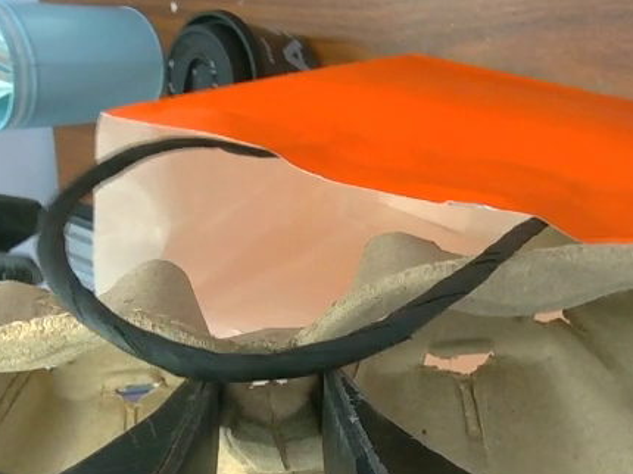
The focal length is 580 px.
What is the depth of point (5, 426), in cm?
15.9
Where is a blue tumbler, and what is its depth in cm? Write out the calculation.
Position in the image: (86, 59)
Edges: (66, 124), (70, 4)
Span in the image = √((70 - 66)² + (124 - 4)²) = 120 px
Real span ≈ 10.1 cm
Distance = focal length · real span / span in the image = 580 · 10.1 / 120 = 48.8 cm
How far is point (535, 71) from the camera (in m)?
0.361
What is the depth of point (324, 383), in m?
0.131
